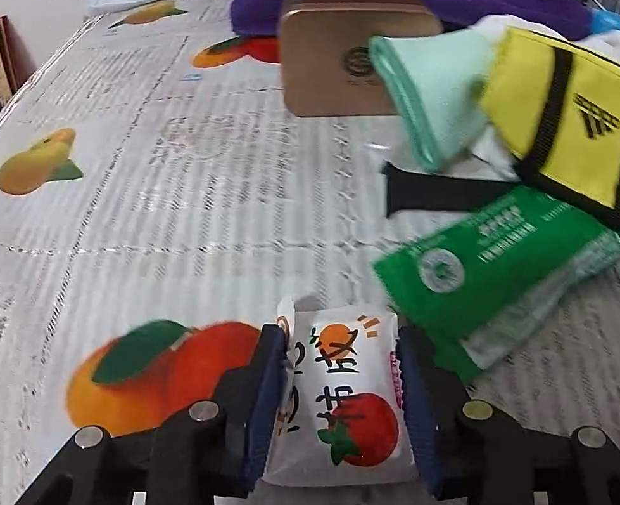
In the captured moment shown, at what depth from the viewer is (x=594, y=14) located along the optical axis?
0.22 metres

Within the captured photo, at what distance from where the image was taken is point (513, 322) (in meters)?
0.13

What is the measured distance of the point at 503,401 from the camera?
112mm

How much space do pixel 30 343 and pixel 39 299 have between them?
0.02 m

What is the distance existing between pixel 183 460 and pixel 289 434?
0.145 ft

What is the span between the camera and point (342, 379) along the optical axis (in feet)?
0.37

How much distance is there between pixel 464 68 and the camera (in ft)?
0.49

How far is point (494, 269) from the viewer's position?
13.1cm

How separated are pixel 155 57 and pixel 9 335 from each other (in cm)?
23.5

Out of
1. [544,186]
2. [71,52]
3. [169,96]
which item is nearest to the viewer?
[544,186]

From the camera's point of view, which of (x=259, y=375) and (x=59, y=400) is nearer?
(x=259, y=375)

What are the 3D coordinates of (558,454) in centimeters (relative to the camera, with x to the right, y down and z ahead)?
(5.2, 4.5, 6.3)

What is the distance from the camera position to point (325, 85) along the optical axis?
0.622ft

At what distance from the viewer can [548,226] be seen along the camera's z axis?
0.437 ft

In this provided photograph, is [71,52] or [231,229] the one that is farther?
[71,52]

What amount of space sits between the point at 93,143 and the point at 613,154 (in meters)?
0.27

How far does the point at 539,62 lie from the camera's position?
124 millimetres

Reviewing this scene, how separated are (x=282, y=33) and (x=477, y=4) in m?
0.18

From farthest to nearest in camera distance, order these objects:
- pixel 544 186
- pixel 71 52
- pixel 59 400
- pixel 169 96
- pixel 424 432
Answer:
pixel 71 52 > pixel 169 96 > pixel 544 186 > pixel 59 400 > pixel 424 432

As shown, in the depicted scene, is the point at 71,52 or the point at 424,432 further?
the point at 71,52

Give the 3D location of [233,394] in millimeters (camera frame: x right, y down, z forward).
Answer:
(-19, 34, 88)

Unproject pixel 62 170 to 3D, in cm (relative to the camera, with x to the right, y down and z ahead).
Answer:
(-14.5, -4.5, 19.1)

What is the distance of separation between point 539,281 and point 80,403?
0.17 meters
